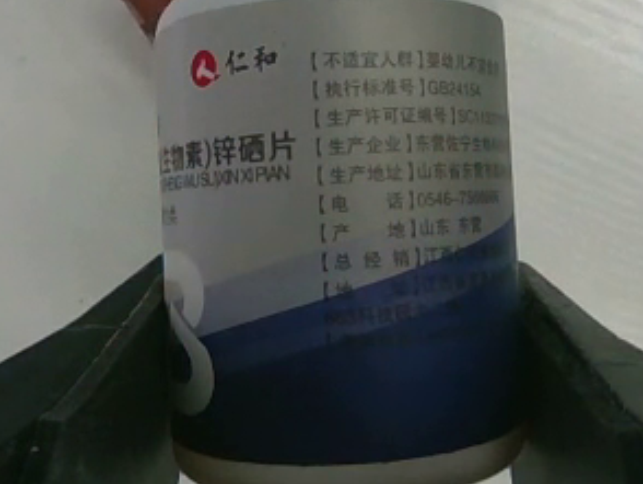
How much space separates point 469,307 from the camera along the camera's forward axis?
105 millimetres

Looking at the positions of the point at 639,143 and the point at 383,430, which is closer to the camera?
the point at 383,430

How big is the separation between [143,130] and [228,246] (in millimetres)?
135

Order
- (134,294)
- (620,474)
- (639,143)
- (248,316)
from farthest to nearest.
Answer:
(639,143) → (134,294) → (248,316) → (620,474)

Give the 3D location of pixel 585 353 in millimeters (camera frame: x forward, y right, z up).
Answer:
(101, 31, -13)

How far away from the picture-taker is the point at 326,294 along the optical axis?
0.328ft

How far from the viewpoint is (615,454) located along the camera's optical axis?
82mm

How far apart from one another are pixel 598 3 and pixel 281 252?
15.9cm

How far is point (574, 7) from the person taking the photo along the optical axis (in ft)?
0.731

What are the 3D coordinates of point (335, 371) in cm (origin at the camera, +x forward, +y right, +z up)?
(10.0, 0.2, -1.5)

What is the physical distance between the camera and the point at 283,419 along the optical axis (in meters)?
0.101

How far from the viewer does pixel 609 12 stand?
0.222 m

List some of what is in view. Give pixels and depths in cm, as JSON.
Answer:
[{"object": "uncapped bottle", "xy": [340, 86], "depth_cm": 9.9}]

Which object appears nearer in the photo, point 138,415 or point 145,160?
point 138,415

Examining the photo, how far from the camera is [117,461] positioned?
0.102m

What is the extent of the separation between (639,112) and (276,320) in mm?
158

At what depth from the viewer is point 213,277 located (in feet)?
0.344

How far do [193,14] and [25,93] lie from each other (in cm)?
14.1
